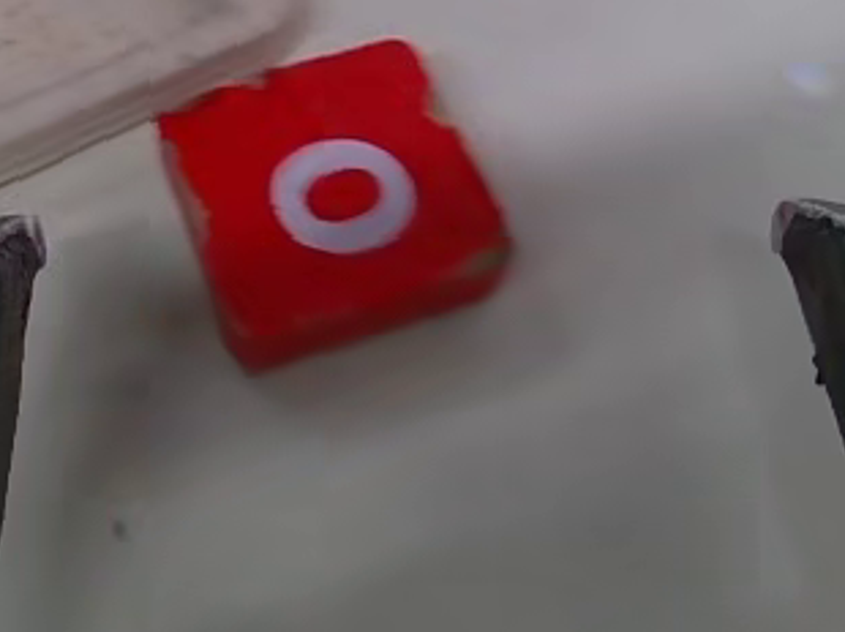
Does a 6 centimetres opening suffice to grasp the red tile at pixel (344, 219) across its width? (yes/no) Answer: Yes.
